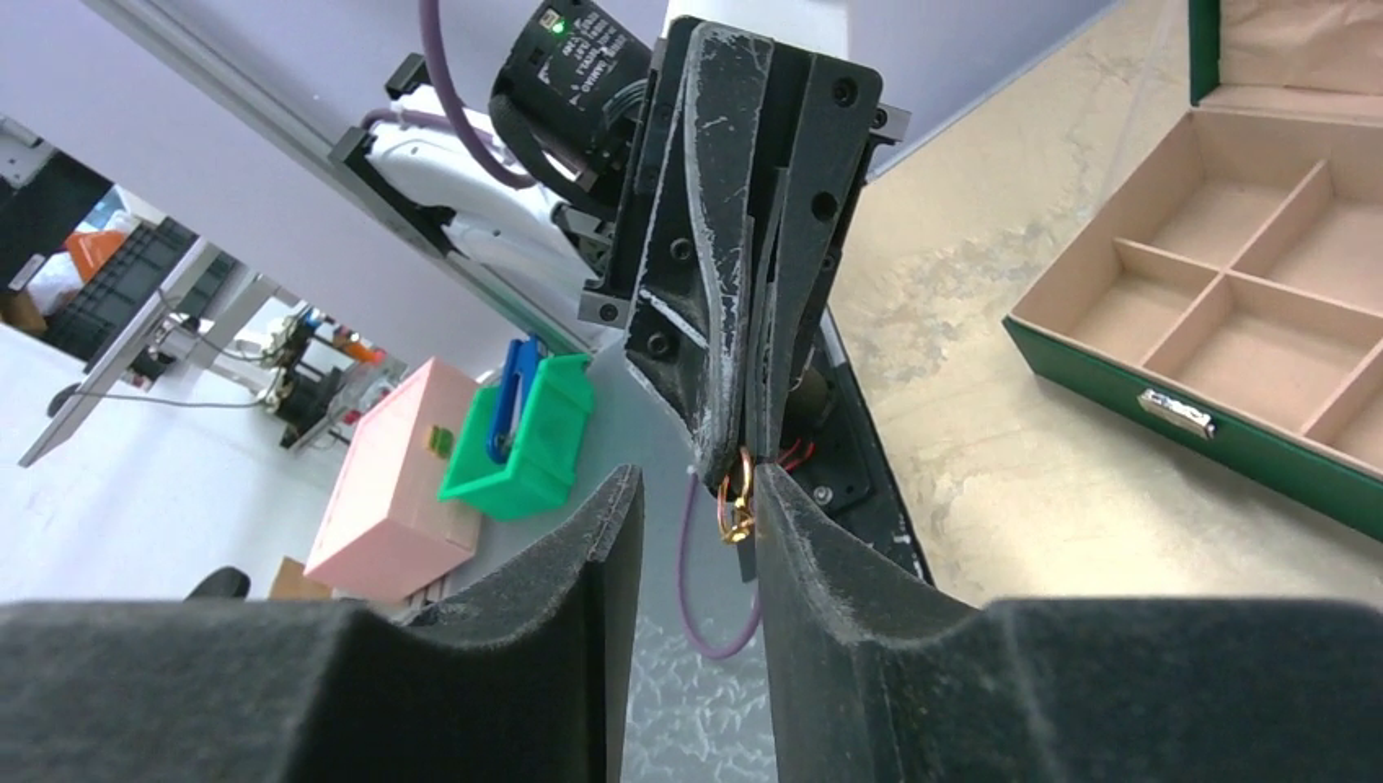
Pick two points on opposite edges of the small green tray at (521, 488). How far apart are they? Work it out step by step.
True size ≈ 18.0 cm
Edge pixels: (494, 519), (551, 357)
Apparent size = sqrt((551 - 494)^2 + (519 - 357)^2) = 172 px
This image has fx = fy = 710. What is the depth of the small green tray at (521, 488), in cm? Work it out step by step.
Distance from the camera = focal length * true size / apparent size = 710 * 18.0 / 172 = 74.3 cm
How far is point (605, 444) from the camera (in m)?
0.726
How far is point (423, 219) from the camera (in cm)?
49.7
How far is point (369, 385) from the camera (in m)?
1.326
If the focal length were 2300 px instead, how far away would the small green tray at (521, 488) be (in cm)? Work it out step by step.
Distance from the camera = focal length * true size / apparent size = 2300 * 18.0 / 172 = 240.7 cm
